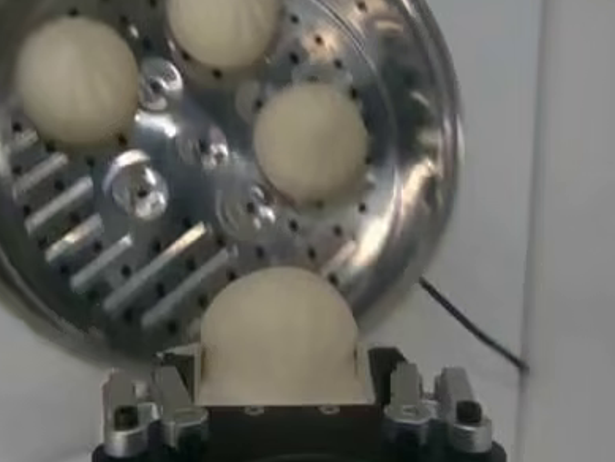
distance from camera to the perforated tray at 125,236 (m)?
Roughly 0.320 m.
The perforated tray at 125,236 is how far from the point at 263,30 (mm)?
Somewhere around 160 mm.
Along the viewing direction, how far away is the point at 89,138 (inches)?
12.4 in from the camera.
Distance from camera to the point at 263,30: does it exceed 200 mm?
Yes
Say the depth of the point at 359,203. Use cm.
It's 36.1 cm away.
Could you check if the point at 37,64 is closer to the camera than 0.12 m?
No
